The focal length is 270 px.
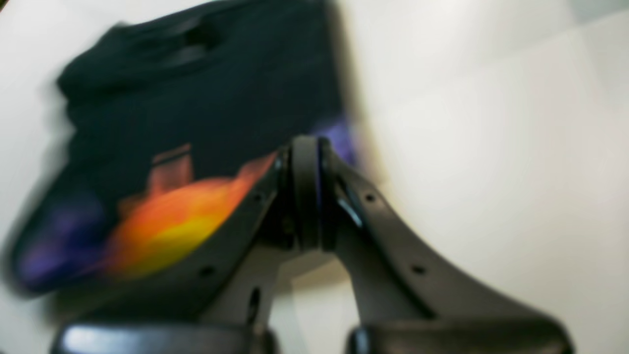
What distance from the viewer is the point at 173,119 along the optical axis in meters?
0.225

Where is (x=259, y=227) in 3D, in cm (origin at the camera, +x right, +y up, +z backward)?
(-1.5, -1.3, -7.2)

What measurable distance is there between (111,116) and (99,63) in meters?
0.066

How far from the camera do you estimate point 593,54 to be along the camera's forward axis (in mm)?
197

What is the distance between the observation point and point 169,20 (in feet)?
0.850

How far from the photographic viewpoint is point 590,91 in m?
0.185

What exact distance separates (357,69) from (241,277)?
20.6 cm

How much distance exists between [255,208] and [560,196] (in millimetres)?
182

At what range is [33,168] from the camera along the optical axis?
0.761 feet

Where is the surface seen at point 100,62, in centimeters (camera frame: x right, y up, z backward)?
(-20.6, 11.0, -25.5)

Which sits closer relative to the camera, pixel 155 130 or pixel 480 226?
pixel 480 226

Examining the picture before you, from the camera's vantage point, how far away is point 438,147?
0.184 m

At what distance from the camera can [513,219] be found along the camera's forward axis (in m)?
0.158

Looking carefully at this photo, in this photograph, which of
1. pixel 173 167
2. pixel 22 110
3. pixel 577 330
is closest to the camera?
pixel 577 330

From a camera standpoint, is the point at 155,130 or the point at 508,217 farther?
the point at 155,130

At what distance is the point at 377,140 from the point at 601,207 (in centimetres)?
13.5

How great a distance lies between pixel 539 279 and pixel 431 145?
9.6 cm

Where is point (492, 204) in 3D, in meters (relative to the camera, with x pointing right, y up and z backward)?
(0.107, -0.017, -0.163)

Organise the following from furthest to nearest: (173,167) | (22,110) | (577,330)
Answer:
(22,110) > (173,167) > (577,330)

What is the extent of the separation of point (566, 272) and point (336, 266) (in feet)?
0.407

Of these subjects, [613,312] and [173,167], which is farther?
[173,167]

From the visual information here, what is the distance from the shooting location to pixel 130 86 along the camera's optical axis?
24.3 centimetres

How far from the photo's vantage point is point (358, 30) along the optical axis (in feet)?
0.803
